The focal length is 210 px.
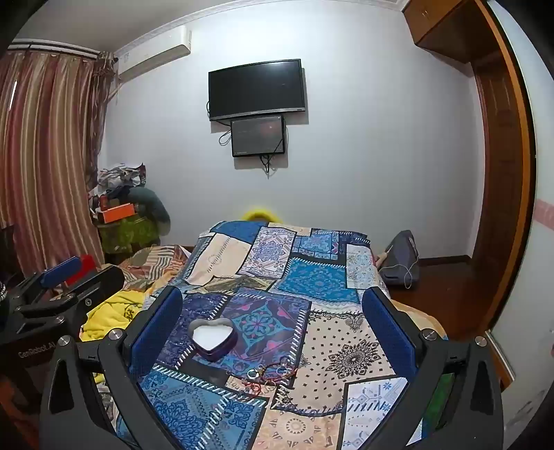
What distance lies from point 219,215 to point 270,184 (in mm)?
511

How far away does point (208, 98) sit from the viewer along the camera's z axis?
1405 mm

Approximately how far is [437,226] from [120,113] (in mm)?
3300

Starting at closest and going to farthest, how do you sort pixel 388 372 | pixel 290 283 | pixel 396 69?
pixel 388 372 < pixel 290 283 < pixel 396 69

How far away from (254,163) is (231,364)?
1.470 metres

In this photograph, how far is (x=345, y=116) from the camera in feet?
4.491

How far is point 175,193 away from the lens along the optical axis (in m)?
1.770

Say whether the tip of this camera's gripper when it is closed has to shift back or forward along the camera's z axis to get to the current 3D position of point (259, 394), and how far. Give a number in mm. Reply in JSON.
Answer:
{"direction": "forward", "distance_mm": 150}

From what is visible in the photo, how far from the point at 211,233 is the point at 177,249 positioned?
0.410 meters

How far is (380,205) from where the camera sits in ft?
5.029

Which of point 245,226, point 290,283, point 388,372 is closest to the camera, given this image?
point 388,372

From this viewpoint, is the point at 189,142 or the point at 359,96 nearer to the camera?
the point at 359,96

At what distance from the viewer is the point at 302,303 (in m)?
0.513

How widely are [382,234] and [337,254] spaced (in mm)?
1001

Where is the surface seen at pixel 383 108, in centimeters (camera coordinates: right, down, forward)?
(87.3, -92.6, 128.9)

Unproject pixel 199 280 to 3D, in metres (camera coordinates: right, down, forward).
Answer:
(-0.253, 0.183, 0.720)

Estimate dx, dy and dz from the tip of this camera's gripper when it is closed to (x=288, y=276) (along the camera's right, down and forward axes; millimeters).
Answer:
(64, 137, 633)

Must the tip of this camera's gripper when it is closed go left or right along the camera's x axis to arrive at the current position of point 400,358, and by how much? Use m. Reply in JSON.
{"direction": "right", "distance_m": 0.057}

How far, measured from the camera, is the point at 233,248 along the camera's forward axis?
887 millimetres

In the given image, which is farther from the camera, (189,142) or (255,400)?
(189,142)

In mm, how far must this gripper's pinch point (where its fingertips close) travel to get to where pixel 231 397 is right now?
288

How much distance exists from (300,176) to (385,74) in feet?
3.772

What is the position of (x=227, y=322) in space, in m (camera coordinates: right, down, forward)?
(-0.091, 0.198, 0.417)

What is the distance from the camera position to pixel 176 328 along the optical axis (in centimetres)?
41.8

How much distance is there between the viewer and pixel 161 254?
118.3 cm

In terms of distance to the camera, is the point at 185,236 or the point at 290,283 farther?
the point at 185,236

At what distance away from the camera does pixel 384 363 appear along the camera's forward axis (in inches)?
10.58
